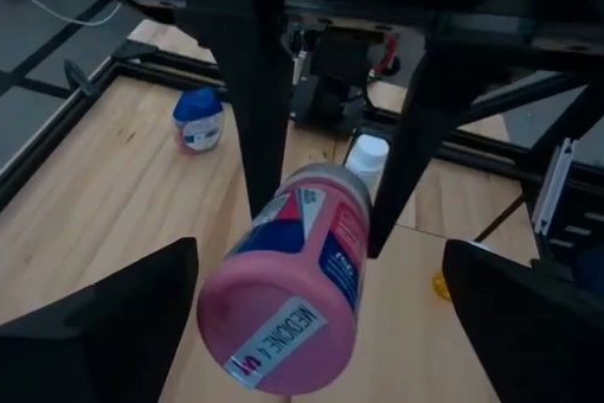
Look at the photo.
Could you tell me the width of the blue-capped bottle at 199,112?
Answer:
Something like 66 mm.
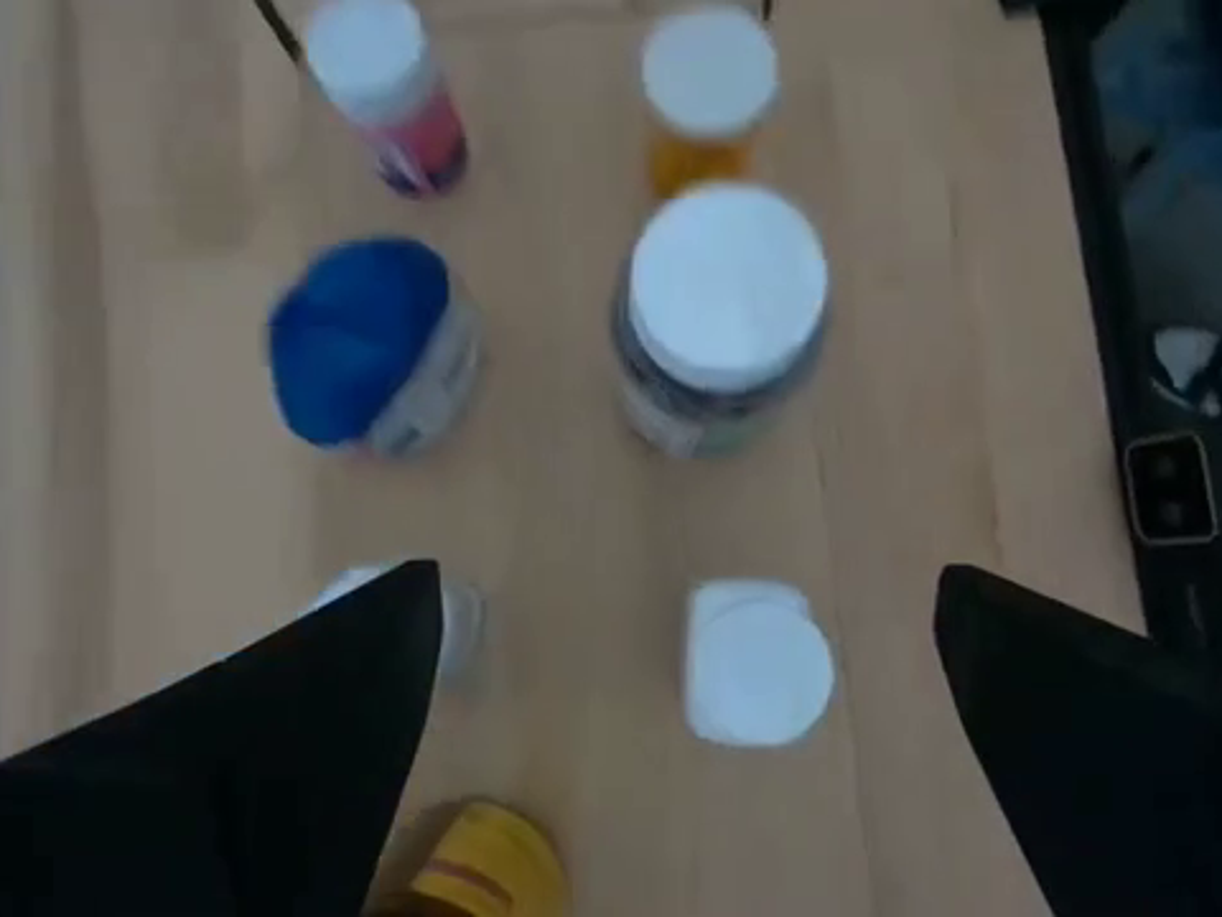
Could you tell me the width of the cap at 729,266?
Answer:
Something like 50 mm.
